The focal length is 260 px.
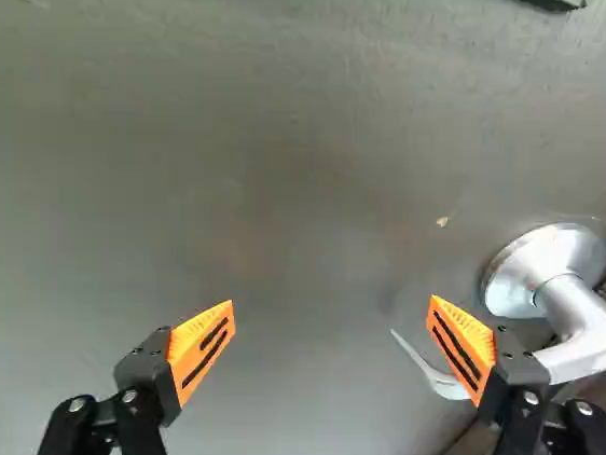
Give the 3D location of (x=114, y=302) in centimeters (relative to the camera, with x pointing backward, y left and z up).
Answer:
(-20.1, 14.1, -5.7)

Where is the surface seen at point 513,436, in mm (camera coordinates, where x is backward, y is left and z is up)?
(-78, -75, -74)

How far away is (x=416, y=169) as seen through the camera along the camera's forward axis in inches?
5.84

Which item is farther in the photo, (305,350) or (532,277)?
(305,350)

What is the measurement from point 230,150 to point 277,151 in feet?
0.084

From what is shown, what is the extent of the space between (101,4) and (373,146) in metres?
0.137

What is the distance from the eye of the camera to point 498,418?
0.318 ft

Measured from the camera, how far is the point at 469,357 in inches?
4.68

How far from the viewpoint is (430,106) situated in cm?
13.4

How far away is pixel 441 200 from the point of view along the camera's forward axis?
0.156 meters

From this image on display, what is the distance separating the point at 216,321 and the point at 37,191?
12.9 centimetres

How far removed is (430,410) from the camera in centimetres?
26.9

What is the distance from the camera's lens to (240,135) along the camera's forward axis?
144mm

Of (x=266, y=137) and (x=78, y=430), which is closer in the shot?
(x=78, y=430)

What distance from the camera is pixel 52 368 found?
242 millimetres

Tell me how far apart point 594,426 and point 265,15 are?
0.695 ft

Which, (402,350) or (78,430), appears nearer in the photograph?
(78,430)
